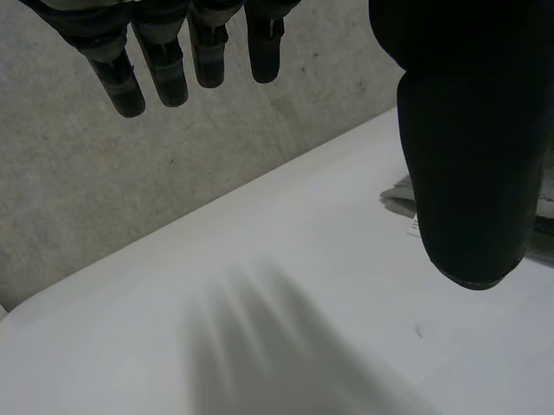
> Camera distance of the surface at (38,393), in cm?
29 cm.
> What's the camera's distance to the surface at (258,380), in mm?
217 mm.
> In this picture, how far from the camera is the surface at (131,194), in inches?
24 in.
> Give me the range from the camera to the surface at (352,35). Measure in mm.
691 mm.
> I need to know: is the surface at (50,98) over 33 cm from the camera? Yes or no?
Yes.
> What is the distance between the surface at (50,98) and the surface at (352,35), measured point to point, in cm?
57 cm.
